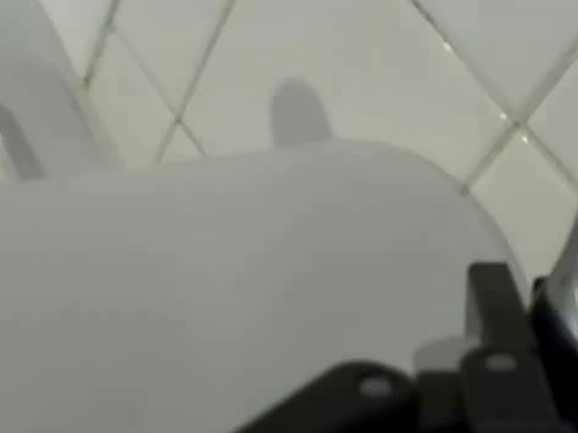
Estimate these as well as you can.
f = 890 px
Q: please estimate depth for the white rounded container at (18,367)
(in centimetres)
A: roughly 14.9 cm
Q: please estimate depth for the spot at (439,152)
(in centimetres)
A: roughly 25.3 cm
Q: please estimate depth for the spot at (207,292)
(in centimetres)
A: roughly 17.6 cm
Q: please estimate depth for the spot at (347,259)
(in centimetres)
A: roughly 20.1 cm
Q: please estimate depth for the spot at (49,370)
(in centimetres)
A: roughly 15.1 cm
